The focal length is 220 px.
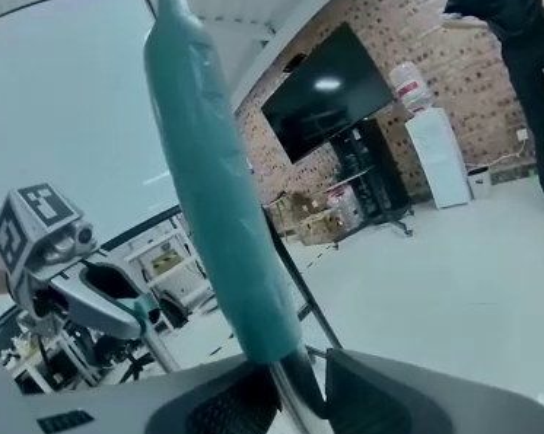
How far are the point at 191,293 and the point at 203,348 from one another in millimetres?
1493

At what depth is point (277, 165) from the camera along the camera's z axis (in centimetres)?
309.1

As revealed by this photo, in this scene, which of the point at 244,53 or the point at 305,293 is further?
the point at 244,53

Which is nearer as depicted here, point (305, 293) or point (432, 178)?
point (305, 293)

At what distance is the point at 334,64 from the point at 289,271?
4.922ft

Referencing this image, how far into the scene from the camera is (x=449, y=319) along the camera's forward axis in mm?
600

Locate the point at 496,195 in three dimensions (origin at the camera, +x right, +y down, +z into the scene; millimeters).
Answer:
(1577, -202, 1104)

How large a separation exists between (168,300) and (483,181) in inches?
120.17

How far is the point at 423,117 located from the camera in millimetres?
1326

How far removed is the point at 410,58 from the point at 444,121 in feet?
2.114

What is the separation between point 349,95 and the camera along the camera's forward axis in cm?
141.1

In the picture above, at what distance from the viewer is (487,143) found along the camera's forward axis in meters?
1.225

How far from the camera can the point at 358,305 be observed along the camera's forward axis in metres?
1.026

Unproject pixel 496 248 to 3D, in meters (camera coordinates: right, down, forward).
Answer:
(1.066, 0.124, 0.730)

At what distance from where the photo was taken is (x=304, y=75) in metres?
1.583

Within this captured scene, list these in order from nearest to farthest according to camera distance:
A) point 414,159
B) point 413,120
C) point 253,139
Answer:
point 413,120 < point 414,159 < point 253,139

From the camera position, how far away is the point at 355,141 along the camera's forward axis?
5.573ft

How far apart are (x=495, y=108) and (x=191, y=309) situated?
360.9 cm

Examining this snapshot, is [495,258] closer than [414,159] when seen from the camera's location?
Yes

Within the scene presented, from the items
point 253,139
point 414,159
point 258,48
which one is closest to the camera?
point 414,159

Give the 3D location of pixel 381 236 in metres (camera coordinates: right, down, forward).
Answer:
(0.889, 0.150, 1.658)

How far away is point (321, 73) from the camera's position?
148.0 cm

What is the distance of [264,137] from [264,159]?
321 mm
